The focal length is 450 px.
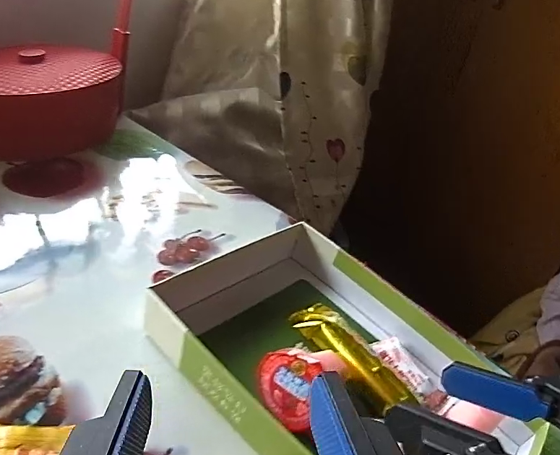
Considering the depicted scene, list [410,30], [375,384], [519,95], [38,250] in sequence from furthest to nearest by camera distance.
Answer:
[410,30] > [519,95] > [38,250] > [375,384]

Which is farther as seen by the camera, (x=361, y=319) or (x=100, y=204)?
(x=100, y=204)

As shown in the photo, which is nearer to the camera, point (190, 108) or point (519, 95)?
point (190, 108)

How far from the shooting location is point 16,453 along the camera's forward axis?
0.154m

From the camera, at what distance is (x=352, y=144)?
0.761 m

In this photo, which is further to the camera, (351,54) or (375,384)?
(351,54)

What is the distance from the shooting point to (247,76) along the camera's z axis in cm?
74.5

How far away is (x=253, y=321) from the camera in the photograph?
29.1 cm

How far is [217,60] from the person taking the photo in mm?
756

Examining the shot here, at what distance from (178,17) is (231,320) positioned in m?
0.648

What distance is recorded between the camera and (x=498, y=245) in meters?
0.937

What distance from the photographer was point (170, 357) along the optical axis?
0.807 feet

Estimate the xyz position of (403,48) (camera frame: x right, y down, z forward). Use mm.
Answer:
(278, -395, 900)

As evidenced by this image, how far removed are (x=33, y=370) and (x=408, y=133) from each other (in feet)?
3.016

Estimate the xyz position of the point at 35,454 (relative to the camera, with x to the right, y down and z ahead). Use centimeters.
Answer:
(-10.8, 10.1, 15.8)

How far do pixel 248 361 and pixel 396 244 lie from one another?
2.855 ft

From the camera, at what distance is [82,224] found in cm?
32.9

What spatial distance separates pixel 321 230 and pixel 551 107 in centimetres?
56.8

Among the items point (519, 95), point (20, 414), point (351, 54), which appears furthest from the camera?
point (519, 95)

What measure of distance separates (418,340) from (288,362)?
0.120m

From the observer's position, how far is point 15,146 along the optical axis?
0.375m

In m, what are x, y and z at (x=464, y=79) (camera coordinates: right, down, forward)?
(0.398, -0.320, 0.857)

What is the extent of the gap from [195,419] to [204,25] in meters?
0.679
